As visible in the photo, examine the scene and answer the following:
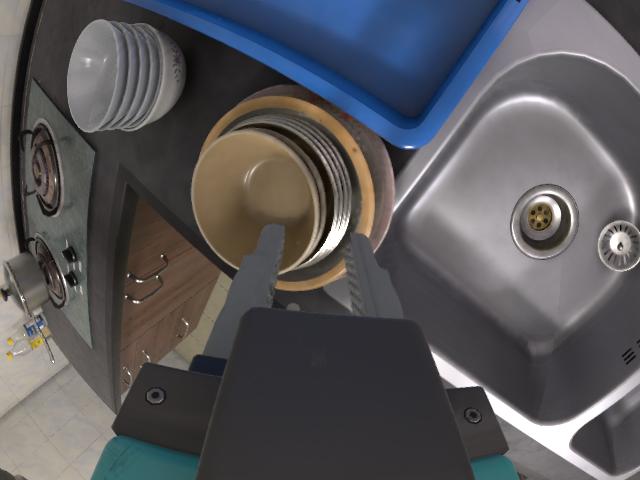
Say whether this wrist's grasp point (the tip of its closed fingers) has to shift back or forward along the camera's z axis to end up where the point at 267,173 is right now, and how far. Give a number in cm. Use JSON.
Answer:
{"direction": "forward", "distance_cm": 8.3}

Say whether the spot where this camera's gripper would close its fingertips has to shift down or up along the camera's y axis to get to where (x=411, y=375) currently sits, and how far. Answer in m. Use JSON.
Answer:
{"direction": "down", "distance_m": 0.018}

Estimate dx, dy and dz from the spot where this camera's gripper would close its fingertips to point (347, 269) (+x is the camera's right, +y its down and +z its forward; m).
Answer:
(0.016, 0.014, -0.014)

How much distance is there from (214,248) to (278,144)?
104 millimetres

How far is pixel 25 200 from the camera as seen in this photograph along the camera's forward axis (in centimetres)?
66.2

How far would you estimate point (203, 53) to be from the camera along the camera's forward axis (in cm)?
29.5

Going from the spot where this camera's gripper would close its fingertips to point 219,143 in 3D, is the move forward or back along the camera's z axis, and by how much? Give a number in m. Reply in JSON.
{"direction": "forward", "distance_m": 0.038}

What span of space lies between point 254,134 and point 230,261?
4.08 inches

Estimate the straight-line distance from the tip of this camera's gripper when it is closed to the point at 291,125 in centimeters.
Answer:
9.2

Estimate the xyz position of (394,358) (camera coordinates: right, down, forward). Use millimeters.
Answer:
(11, 17, 42)

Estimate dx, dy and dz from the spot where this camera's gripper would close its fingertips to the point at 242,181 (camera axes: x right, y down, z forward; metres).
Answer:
(-0.065, -0.052, 0.089)

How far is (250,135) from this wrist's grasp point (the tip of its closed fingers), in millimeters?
90

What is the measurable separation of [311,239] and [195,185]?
0.104m

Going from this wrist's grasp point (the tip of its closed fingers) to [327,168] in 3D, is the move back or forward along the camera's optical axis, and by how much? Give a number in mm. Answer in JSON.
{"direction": "forward", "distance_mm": 35}

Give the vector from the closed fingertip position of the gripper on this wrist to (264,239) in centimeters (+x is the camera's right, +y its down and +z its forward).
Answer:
(-2.4, -0.2, -2.4)

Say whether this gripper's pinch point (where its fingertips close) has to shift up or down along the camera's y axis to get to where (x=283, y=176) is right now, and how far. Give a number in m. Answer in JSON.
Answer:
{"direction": "up", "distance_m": 0.053}

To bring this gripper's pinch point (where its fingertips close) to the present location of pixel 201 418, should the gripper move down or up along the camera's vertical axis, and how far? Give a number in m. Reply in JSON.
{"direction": "down", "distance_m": 0.033}

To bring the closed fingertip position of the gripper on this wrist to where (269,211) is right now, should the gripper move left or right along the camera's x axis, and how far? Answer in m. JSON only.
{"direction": "left", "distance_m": 0.041}

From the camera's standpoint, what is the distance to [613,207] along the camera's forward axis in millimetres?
311

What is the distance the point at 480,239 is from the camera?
415mm
